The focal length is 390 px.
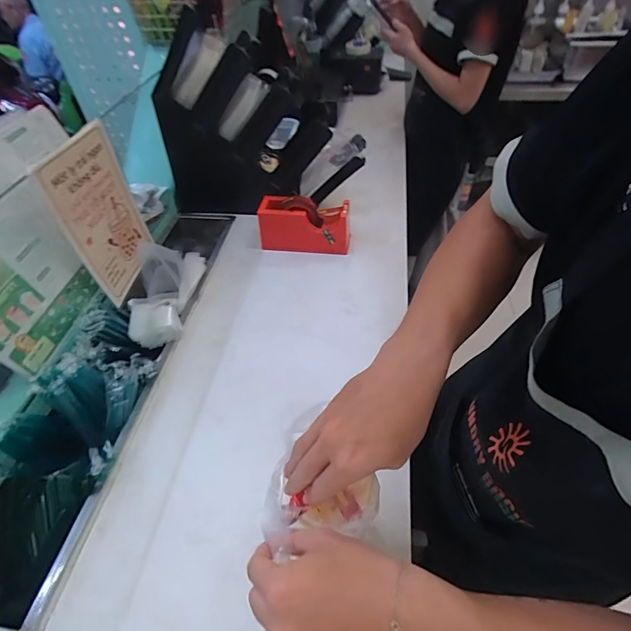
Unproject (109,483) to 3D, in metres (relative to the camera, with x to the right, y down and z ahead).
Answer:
(-0.301, 0.245, 0.571)

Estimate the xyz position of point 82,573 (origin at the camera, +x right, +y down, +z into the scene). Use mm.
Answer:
(-294, 325, 493)

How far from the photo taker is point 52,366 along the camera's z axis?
2.132ft

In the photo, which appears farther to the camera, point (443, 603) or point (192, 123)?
point (192, 123)

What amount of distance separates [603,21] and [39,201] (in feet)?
7.10

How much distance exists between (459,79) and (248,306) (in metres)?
0.87

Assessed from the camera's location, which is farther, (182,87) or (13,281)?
(182,87)

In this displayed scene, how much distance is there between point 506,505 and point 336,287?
510 millimetres

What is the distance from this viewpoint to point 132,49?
194.5 cm

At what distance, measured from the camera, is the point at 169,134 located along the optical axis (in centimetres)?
88.4

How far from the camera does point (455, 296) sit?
0.34 metres

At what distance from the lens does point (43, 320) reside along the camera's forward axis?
2.202 feet

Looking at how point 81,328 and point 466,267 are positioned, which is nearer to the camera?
point 466,267

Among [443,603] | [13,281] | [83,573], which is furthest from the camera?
[13,281]

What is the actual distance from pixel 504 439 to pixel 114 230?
0.78m

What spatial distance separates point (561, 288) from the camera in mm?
302

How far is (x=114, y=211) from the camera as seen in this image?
793mm

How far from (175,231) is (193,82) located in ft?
1.16

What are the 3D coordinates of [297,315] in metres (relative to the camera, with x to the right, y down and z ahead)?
(-0.037, 0.001, 0.789)

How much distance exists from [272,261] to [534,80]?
5.104 feet

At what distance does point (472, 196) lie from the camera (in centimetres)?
210.3

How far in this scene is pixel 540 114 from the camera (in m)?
1.67

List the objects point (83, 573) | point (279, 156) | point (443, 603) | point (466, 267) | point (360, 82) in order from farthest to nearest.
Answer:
point (360, 82)
point (279, 156)
point (83, 573)
point (466, 267)
point (443, 603)
